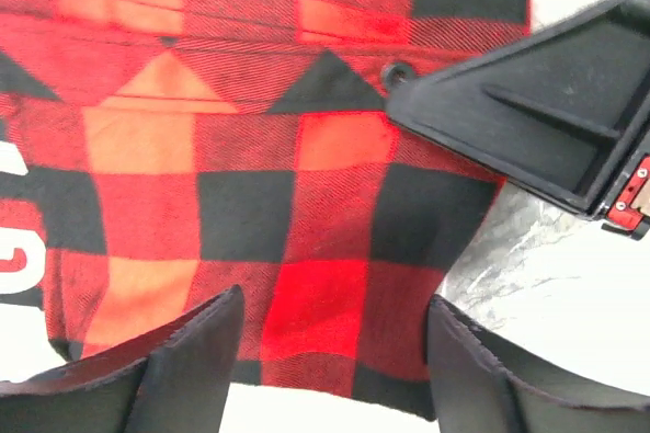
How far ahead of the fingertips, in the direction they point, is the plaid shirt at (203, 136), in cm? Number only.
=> 7.0
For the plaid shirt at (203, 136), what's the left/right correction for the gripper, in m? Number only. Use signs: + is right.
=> -0.057
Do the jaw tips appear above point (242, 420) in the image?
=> yes
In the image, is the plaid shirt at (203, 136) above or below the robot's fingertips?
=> above
